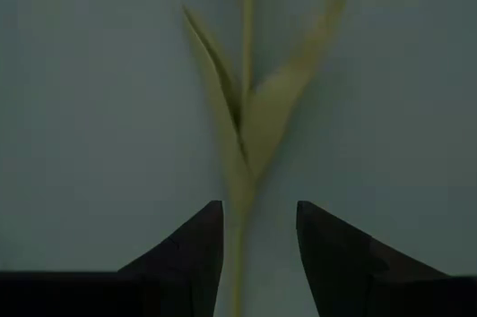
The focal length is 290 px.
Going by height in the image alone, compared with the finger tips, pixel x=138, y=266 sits lower.
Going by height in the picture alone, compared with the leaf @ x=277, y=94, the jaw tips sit lower.
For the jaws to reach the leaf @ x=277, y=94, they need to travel 8 millimeters to the right, 39 millimeters up and 33 millimeters forward.
